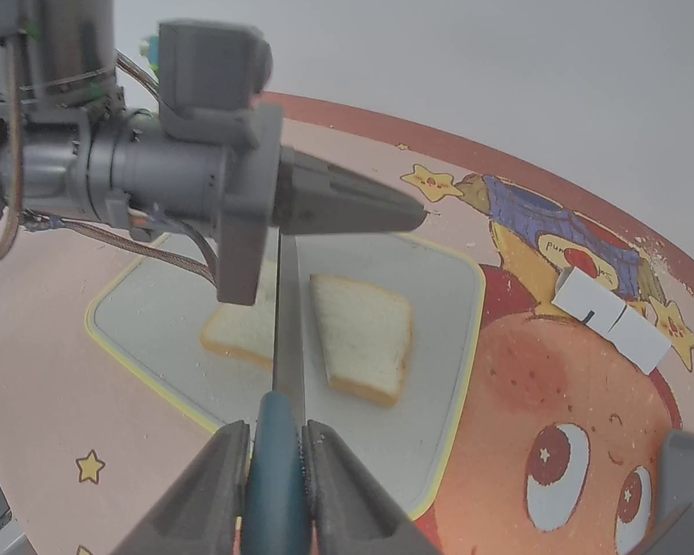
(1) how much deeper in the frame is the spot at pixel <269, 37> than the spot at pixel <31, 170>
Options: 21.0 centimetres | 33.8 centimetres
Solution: 33.8 centimetres
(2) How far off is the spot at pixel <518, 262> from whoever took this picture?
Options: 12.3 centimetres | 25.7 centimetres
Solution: 25.7 centimetres
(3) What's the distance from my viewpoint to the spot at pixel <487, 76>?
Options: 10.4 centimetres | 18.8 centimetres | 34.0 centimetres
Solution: 34.0 centimetres
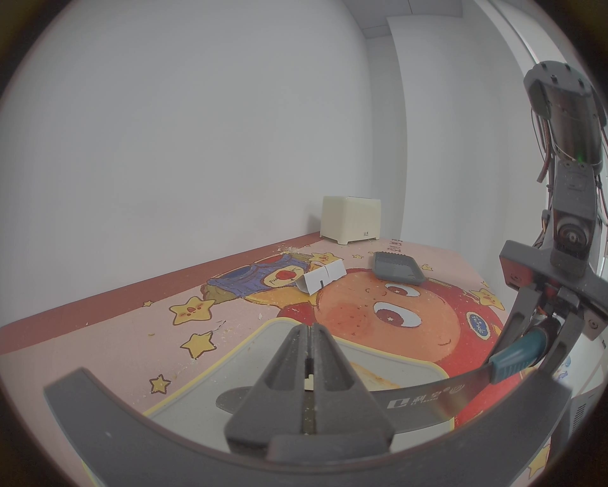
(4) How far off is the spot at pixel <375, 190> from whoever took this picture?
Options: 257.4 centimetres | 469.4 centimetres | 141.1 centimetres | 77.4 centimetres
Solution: 141.1 centimetres
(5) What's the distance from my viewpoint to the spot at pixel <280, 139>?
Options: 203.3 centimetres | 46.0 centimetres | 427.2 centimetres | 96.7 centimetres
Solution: 46.0 centimetres
